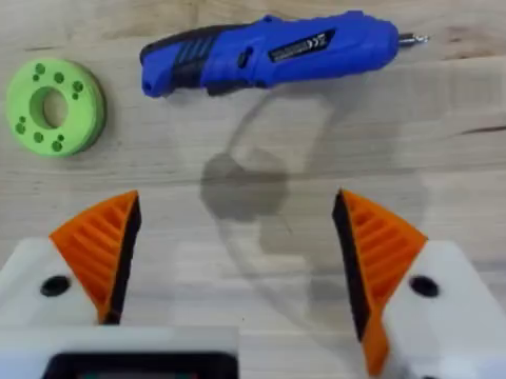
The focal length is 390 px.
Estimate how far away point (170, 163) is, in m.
0.358
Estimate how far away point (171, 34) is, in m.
0.342
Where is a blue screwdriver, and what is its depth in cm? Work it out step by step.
Location: (221, 58)
Endpoints: (143, 71), (397, 32)
Apparent span = √((397 - 143)² + (71 - 32)²) = 257 px
Physical span ≈ 19.6 cm
Distance = focal length · physical span / apparent span = 390 · 19.6 / 257 = 29.7 cm
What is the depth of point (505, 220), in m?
0.324
